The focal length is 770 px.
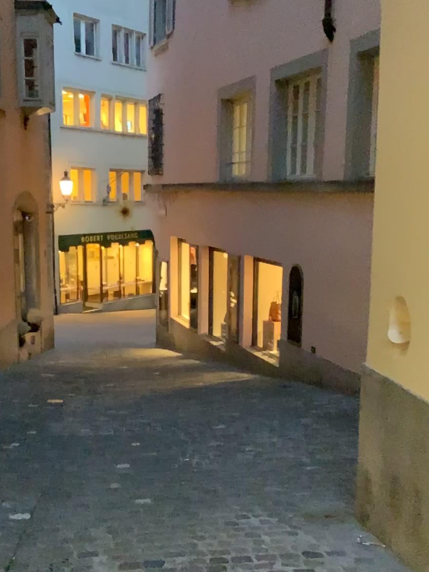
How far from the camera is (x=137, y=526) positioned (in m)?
4.19

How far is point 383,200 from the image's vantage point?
3.76 metres

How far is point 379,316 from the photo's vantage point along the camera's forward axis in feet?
12.8

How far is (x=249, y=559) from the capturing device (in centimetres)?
364

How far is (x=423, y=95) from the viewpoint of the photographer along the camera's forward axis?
3.44 m

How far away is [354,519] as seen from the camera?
422 centimetres

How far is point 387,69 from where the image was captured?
372 centimetres

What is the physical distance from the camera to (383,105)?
375 cm
